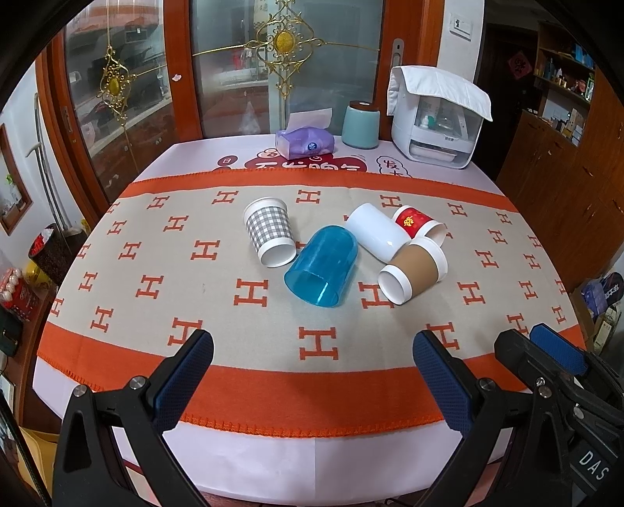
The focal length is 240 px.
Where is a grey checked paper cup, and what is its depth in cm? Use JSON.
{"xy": [270, 233], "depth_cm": 31.7}
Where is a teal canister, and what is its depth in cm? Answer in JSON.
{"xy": [361, 125], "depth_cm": 58.8}
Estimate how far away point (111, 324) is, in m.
0.266
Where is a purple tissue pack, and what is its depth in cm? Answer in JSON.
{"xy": [304, 142], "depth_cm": 55.4}
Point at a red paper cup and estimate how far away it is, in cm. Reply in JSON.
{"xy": [418, 224], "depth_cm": 34.0}
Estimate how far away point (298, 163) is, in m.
0.565
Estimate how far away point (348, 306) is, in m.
0.312
